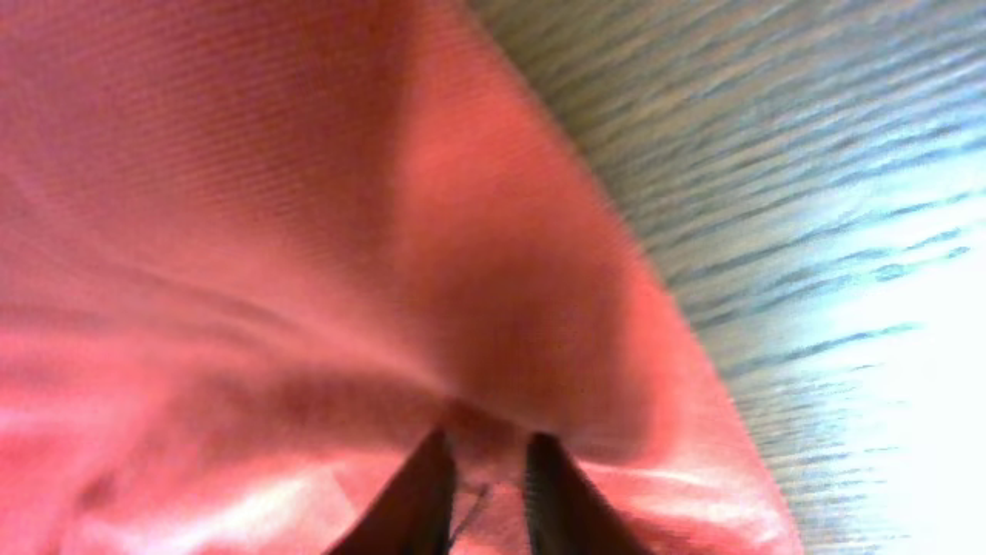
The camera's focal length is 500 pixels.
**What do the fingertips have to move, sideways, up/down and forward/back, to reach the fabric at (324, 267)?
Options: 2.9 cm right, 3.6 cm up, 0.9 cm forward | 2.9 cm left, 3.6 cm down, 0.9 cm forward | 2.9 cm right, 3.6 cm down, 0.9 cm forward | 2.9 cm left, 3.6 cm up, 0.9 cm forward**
2.9 cm left, 3.6 cm up, 0.9 cm forward

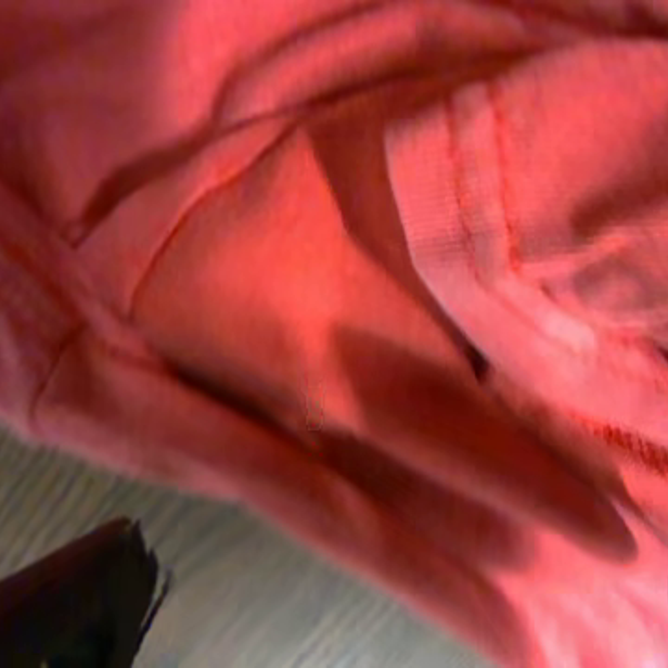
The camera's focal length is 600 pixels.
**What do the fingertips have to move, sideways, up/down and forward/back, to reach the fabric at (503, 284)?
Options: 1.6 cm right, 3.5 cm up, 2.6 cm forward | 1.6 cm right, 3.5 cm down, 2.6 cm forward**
1.6 cm right, 3.5 cm up, 2.6 cm forward

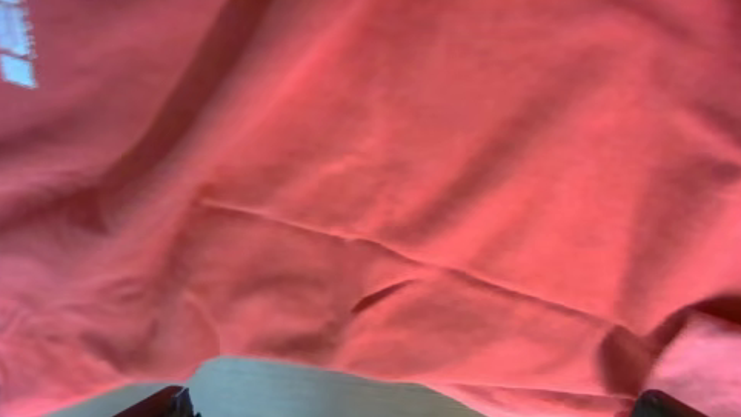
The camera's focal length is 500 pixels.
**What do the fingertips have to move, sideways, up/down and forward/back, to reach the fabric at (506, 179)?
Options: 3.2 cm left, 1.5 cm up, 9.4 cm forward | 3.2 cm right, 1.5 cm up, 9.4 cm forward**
3.2 cm right, 1.5 cm up, 9.4 cm forward

